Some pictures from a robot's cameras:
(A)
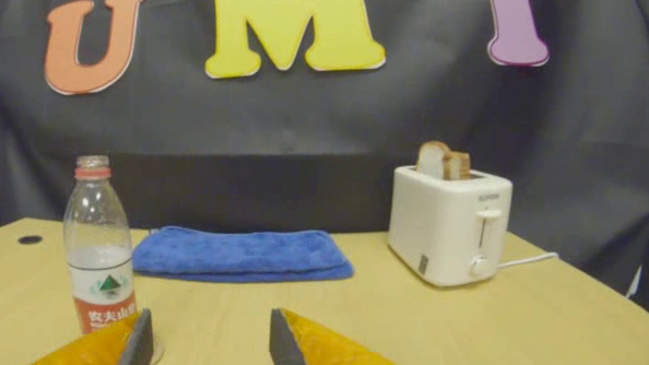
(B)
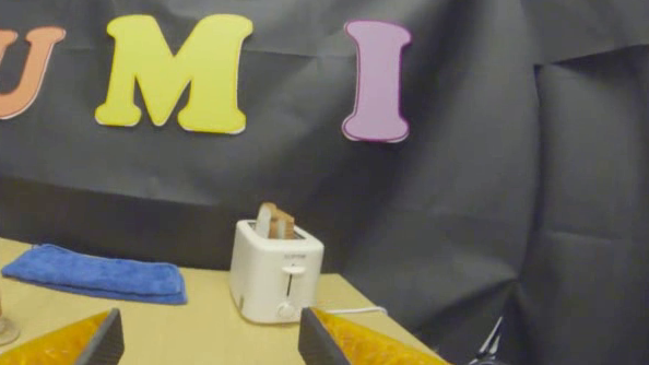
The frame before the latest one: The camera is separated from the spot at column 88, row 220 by 9.0 inches.
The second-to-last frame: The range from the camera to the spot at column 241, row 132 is 25.8 inches.
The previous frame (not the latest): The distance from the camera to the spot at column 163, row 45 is 25.0 inches.
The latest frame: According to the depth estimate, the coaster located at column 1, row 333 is 11.0 inches from the camera.
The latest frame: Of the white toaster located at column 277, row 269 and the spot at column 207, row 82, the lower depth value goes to the white toaster located at column 277, row 269.
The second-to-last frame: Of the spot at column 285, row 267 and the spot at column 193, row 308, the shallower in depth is the spot at column 193, row 308.
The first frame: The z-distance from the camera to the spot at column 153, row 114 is 25.5 inches.
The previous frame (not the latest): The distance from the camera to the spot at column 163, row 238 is 23.6 inches.
